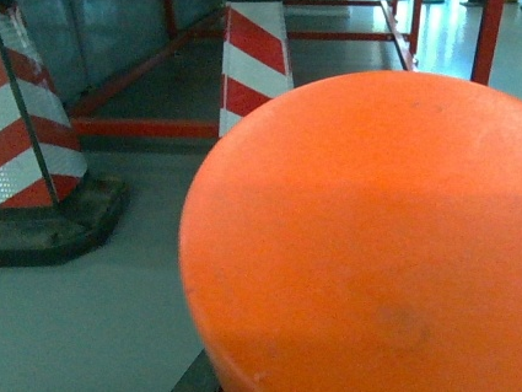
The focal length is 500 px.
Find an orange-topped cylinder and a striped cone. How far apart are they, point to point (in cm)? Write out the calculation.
Orange-topped cylinder: at (425, 274), depth ≈ 7.4 cm
Striped cone: at (256, 63), depth ≈ 98.2 cm
Difference across the image ≈ 35.5 cm
Depth difference = 98.2 - 7.4 = 90.8 cm
Distance = √(difference across the image² + depth difference²) = √(35.5² + 90.8²) = 97.5 cm
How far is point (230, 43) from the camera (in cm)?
96.9
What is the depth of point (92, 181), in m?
1.252
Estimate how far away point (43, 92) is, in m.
1.050
